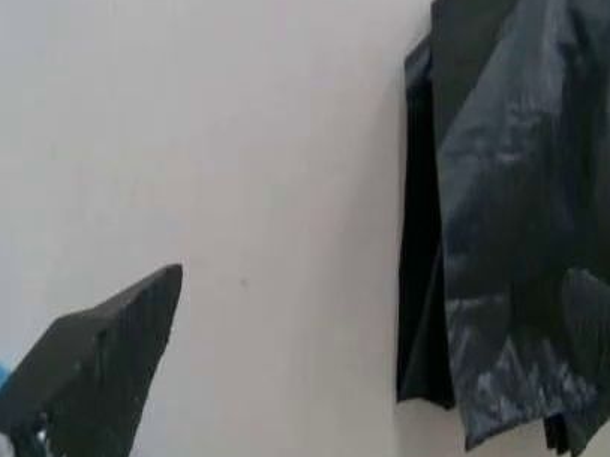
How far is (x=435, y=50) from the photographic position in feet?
1.412

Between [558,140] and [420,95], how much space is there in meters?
0.141

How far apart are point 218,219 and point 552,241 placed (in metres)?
0.349

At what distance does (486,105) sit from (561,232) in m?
0.106

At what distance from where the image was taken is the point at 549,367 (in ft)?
1.334

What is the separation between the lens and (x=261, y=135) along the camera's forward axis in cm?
54.7

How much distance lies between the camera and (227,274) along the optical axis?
1.881 feet

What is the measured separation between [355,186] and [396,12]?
5.55 inches

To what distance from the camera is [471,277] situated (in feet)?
1.190

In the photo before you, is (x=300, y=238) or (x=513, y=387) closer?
(x=513, y=387)

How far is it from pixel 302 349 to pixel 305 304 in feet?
0.139

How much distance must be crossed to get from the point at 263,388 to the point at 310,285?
0.115 metres

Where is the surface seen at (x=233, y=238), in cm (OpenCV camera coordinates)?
(-8.1, 1.1, 56.6)

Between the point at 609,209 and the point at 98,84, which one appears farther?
the point at 98,84

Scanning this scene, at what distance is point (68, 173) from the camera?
0.579m

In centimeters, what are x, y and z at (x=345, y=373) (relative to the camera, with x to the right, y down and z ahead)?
(5.0, 13.2, 57.4)

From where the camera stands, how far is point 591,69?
1.280 feet

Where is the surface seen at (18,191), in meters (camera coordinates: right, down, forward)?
(-0.332, -0.031, 0.589)

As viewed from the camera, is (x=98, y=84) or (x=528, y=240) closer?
(x=528, y=240)

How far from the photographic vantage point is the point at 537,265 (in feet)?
1.284

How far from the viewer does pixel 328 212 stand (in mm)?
551
